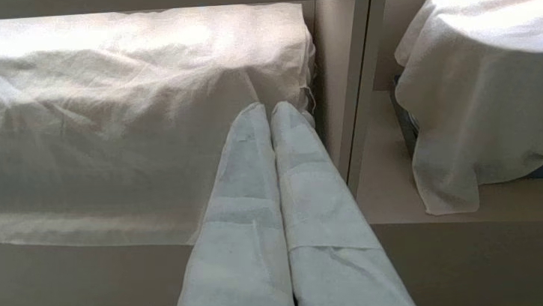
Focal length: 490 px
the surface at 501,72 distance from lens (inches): 28.3
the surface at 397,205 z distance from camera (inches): 32.4
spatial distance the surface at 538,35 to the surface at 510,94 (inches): 3.5
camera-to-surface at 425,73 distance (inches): 31.2
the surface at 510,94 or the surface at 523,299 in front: surface at 510,94
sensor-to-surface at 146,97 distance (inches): 29.4
